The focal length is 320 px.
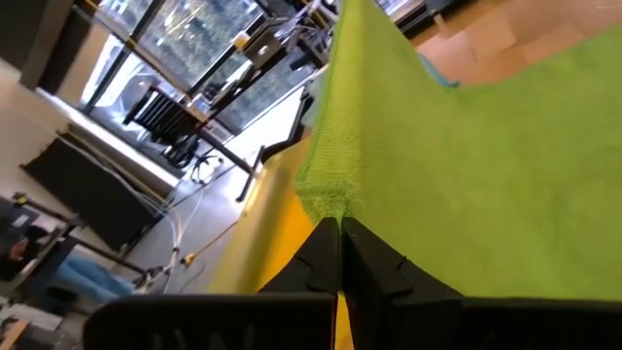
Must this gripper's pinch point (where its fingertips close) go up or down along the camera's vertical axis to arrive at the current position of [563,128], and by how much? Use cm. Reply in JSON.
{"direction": "up", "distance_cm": 5.9}

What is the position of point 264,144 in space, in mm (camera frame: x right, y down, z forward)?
(-537, -372, 3456)

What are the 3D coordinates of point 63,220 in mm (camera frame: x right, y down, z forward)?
(-2066, 345, 2571)

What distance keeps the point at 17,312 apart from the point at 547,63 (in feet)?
11.863

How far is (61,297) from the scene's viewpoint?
2.790 m

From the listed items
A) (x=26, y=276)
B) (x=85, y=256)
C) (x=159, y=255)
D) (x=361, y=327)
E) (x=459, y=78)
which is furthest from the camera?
(x=159, y=255)

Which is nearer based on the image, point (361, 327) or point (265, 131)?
point (361, 327)

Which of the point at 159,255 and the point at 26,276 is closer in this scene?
the point at 26,276

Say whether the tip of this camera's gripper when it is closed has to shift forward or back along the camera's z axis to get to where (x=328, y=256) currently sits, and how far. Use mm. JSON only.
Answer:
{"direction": "back", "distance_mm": 36}

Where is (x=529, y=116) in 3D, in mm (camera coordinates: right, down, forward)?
(193, -56, 279)

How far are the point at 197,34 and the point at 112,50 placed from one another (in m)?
1.016

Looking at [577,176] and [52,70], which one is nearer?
[577,176]

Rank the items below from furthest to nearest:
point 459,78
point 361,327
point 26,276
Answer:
point 26,276 > point 459,78 > point 361,327

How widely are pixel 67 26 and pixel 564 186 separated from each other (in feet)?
14.852

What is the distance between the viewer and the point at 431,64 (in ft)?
1.534

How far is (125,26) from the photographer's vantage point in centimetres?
344.9

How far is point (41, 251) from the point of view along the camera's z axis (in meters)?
2.459

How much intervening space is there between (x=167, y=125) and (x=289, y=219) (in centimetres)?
217.7

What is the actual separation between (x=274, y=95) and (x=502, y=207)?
12.350ft

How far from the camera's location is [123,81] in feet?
12.557

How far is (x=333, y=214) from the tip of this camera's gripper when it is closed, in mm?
11

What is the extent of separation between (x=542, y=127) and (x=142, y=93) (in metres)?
2.417

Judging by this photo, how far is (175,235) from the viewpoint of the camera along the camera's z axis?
363.3 centimetres

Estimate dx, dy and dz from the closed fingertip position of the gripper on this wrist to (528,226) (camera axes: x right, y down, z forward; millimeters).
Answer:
(143, 15, 114)

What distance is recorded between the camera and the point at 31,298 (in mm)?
2539

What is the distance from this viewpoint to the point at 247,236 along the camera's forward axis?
445 millimetres

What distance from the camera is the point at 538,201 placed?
0.754ft
